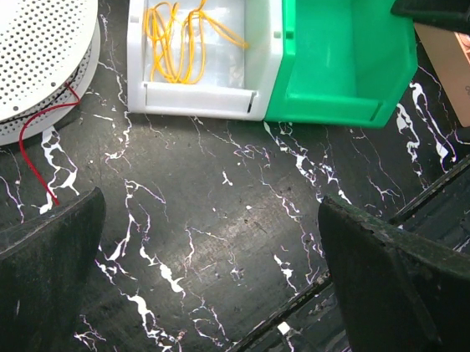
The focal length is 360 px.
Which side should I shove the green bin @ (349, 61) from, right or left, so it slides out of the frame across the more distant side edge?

right

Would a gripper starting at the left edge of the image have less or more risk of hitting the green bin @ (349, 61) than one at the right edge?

less

